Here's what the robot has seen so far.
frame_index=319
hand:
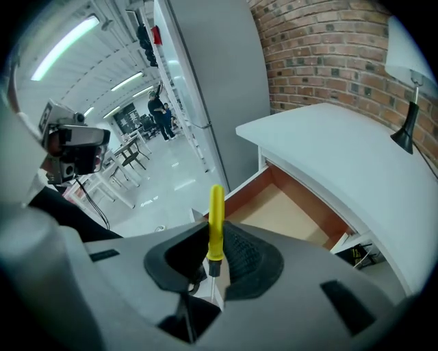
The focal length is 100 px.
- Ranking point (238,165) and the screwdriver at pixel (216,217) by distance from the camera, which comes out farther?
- Point (238,165).
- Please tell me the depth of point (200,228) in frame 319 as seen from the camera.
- I'd say 3.6 in.
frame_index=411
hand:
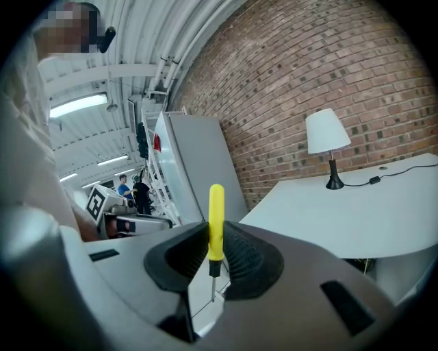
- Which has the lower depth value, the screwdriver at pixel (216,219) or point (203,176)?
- It's the screwdriver at pixel (216,219).
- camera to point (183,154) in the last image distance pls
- Estimated at 28.2 in.
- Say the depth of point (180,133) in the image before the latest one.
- Approximately 127.6 in.
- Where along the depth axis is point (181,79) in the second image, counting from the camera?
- It's about 55.0 in away.
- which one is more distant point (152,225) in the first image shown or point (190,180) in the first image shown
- That would be point (190,180) in the first image shown.
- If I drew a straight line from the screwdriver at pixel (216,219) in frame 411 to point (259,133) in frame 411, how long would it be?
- ~34.2 in
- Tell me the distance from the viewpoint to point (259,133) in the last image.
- I'd estimate 31.7 in.
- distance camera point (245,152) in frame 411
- 37.9 in or so.
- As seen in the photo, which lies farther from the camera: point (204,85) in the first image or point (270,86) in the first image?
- The more distant is point (270,86) in the first image.
